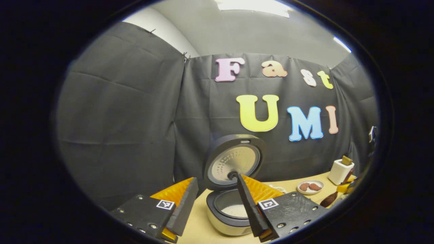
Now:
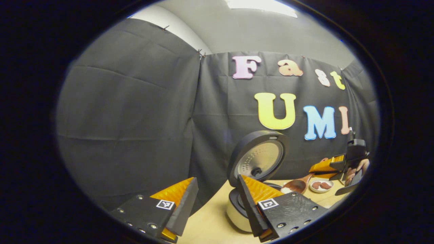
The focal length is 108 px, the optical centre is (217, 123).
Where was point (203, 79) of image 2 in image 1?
[186, 83]
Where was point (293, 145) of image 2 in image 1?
[276, 147]
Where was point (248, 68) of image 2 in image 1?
[231, 70]
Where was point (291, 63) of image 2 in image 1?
[276, 64]
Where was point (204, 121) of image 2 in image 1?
[186, 125]
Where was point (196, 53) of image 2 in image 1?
[181, 56]
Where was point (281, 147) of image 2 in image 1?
[257, 151]
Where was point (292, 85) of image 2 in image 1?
[276, 86]
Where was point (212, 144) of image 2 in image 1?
[194, 148]
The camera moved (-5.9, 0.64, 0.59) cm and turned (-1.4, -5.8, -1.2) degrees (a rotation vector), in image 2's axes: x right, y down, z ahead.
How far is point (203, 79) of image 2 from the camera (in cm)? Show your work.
In image 1: (186, 83)
Lens distortion: too large to triangulate
Depth ≈ 96.2 cm
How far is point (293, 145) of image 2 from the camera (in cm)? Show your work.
In image 1: (276, 147)
Lens distortion: too large to triangulate
Depth ≈ 67.4 cm
